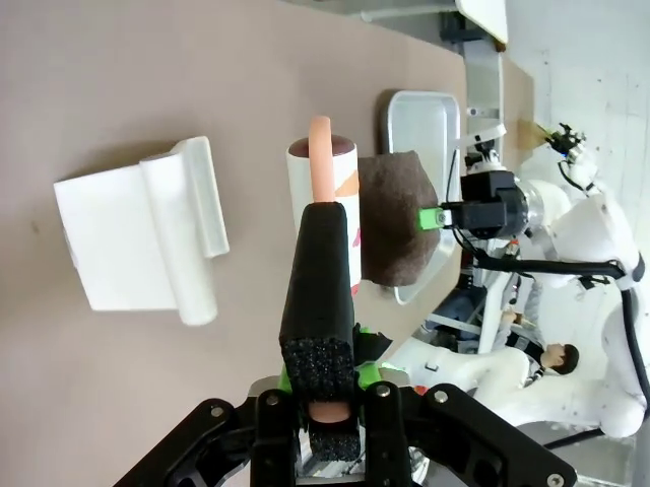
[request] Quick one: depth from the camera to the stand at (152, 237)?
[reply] 21.9 centimetres
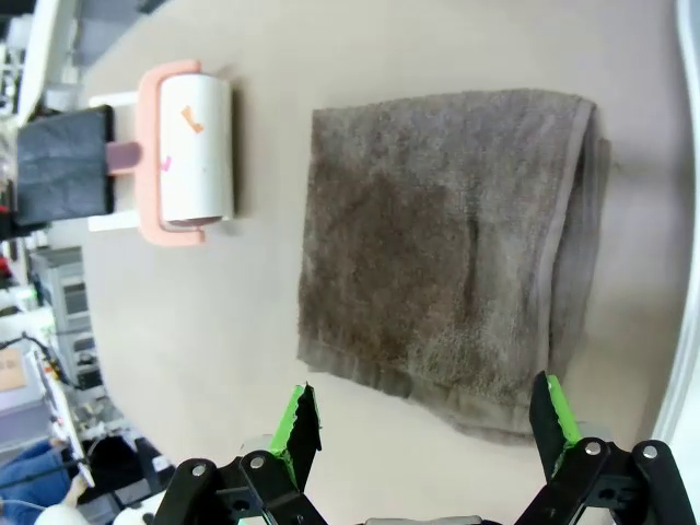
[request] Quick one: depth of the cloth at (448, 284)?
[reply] 18.4 centimetres
